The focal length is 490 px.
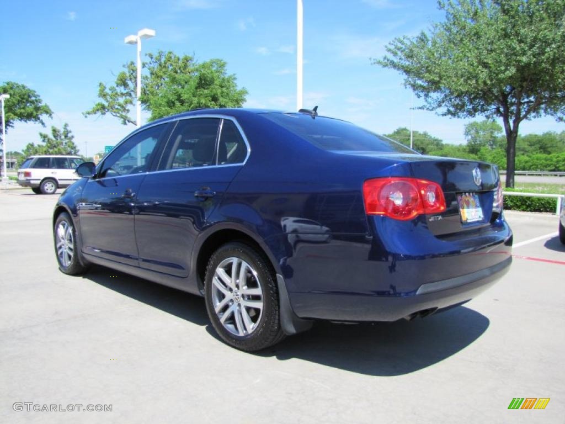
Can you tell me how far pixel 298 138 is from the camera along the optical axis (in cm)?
324

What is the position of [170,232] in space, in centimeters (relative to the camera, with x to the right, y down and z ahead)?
(-87, 16, 380)

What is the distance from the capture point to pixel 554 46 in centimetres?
1374

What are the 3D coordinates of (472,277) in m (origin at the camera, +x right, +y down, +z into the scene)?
(1.17, 0.41, 3.01)

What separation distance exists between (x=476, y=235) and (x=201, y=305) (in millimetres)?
2543

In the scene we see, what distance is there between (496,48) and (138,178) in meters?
13.8

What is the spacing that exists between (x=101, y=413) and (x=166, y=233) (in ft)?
5.20

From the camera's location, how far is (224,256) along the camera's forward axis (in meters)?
3.38

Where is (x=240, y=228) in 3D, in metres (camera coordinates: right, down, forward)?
(-0.27, 0.11, 3.19)

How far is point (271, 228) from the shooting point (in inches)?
119

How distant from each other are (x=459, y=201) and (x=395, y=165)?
615 millimetres

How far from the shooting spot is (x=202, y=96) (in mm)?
19875

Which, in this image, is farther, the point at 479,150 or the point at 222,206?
the point at 479,150

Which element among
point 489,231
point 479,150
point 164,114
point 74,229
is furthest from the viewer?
point 479,150

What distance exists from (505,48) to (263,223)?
46.9ft

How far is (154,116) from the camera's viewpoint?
20703mm

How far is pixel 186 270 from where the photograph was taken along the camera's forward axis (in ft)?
12.2

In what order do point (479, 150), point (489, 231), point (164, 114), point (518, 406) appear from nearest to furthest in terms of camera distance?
point (518, 406) → point (489, 231) → point (164, 114) → point (479, 150)

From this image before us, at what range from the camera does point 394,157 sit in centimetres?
308

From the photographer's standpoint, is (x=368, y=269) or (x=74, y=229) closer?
(x=368, y=269)

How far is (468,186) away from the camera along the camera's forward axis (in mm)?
3166

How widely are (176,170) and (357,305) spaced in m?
1.93

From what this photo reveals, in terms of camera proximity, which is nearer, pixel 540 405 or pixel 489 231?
pixel 540 405
